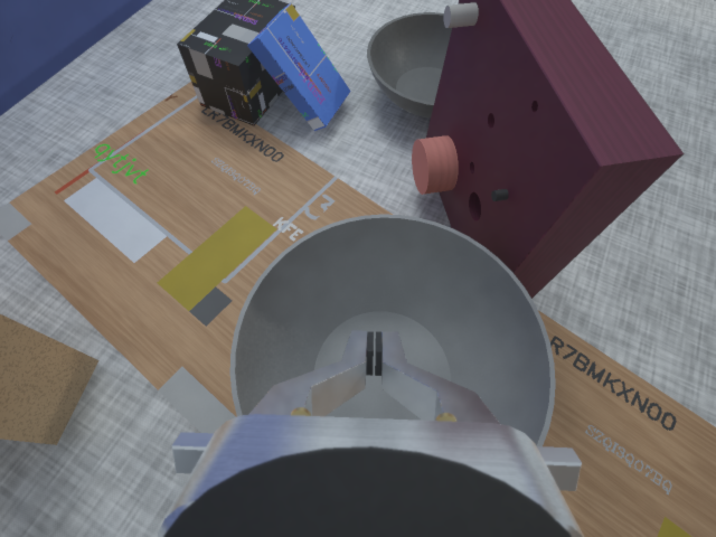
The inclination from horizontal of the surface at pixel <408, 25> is 68 deg.
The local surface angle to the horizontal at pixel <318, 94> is 50 deg.
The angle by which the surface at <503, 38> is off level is 90 deg.
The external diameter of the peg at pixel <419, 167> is 4.0 centimetres.
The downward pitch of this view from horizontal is 63 deg.
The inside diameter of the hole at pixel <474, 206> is 1.9 centimetres.
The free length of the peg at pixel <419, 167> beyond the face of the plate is 2.2 centimetres.
